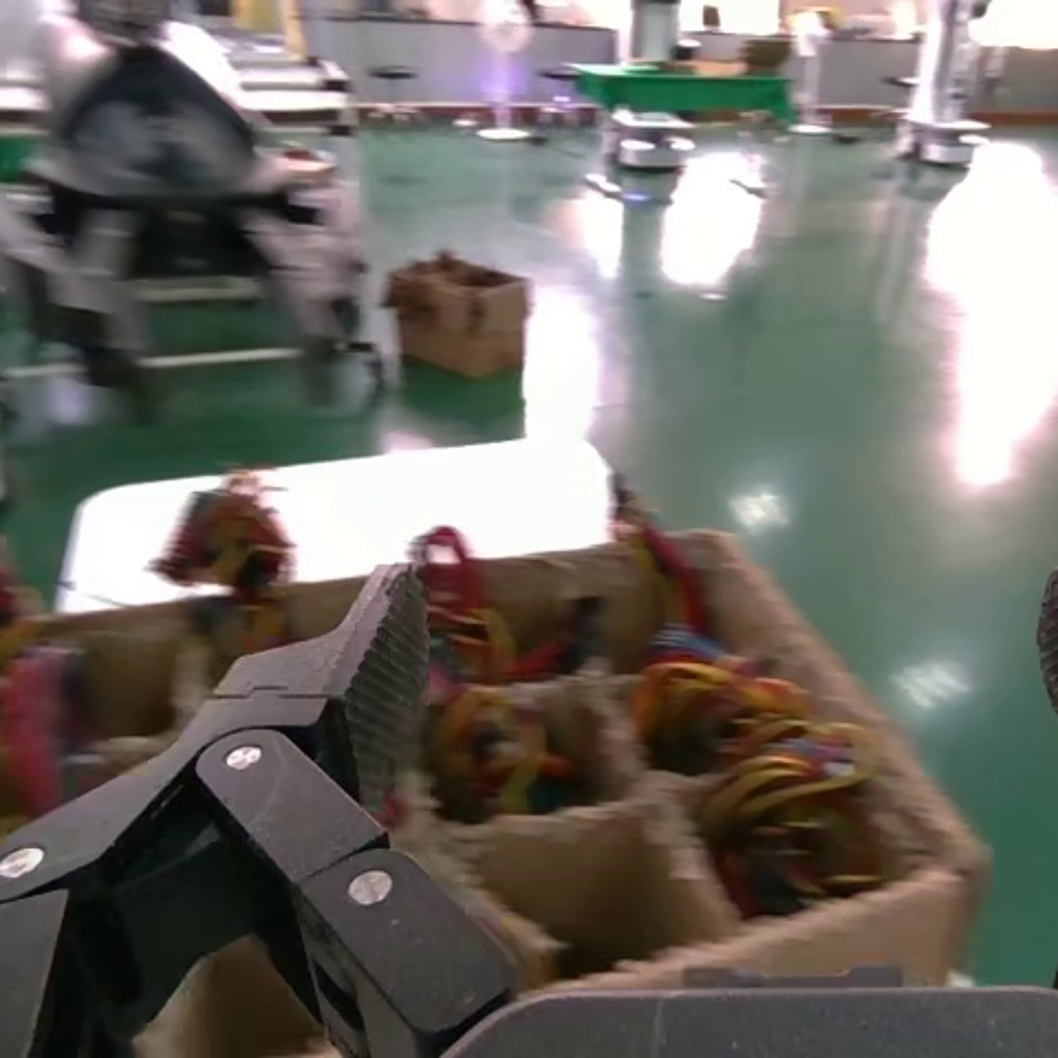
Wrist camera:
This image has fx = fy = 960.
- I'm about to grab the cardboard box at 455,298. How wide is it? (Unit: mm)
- 442 mm
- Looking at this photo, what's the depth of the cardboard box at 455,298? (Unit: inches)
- 112.0 in
